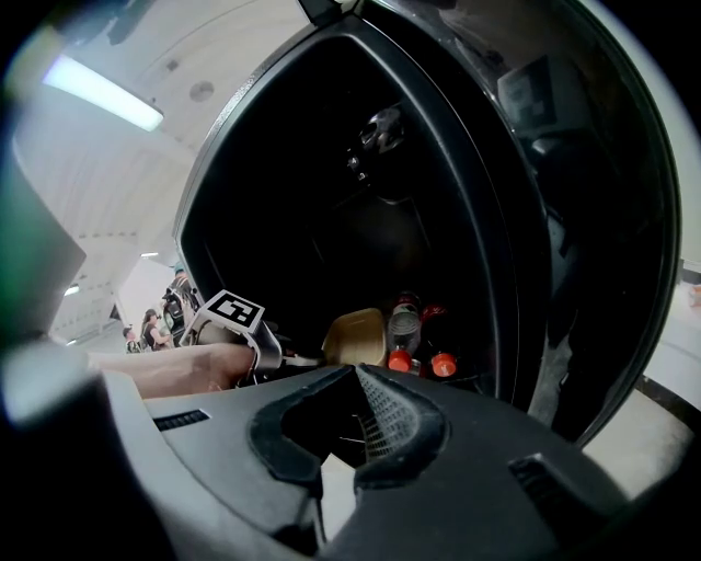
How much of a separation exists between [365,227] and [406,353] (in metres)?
0.314

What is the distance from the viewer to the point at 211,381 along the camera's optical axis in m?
0.123

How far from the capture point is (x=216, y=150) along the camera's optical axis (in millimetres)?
118

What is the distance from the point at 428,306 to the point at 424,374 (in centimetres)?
12.4

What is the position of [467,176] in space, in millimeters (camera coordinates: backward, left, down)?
(-63, -56, -50)

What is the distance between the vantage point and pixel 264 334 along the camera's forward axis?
0.536 ft

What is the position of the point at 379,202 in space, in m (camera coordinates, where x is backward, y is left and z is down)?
(-0.378, -0.069, -0.190)

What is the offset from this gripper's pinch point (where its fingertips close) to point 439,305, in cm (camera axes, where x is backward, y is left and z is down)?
(-17.1, -16.7, -0.9)

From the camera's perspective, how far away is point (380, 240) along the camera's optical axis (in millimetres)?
417

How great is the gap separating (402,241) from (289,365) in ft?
1.139

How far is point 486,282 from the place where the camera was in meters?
0.080

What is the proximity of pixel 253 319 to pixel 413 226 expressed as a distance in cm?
36.0

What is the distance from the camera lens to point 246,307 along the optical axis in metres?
0.184

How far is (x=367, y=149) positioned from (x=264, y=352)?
0.675 ft

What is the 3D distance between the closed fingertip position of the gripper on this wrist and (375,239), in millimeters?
362

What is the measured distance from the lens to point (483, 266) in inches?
3.08

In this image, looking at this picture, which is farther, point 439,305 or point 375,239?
point 375,239

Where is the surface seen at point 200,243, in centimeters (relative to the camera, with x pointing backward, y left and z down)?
(-24.6, 27.9, -6.9)

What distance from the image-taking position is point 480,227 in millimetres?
70

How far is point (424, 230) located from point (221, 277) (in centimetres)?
43.2

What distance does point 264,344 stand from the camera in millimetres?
151
